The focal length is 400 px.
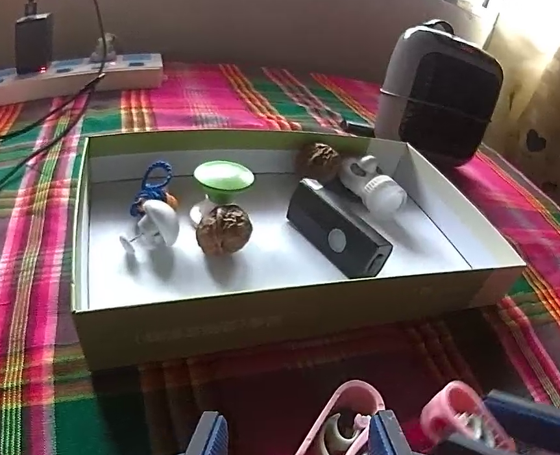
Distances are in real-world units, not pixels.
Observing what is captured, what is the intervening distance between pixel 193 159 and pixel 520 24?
0.740 m

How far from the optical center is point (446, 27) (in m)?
0.358

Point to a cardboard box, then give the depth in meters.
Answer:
[270, 320], 0.157 meters

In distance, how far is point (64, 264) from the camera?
18.6 cm

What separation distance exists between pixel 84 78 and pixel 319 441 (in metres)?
0.414

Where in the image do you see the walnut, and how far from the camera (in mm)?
(223, 229), 194 mm

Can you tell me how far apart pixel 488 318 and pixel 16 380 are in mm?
253

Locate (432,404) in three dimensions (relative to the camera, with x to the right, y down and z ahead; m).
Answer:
(0.060, 0.067, 0.137)

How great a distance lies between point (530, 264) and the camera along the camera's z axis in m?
0.284

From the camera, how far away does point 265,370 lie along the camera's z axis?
159 mm

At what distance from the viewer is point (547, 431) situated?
11.3cm

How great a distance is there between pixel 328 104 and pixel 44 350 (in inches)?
16.44

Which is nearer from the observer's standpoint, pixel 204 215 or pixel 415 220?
pixel 204 215

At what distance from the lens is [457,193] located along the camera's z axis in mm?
264

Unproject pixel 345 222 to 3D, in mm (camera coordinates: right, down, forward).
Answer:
(34, -3, 210)

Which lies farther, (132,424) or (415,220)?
(415,220)

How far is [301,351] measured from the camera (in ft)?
0.558

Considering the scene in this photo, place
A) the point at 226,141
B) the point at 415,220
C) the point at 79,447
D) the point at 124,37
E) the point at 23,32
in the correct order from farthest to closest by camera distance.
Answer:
the point at 124,37
the point at 23,32
the point at 415,220
the point at 226,141
the point at 79,447

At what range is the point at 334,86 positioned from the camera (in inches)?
21.94
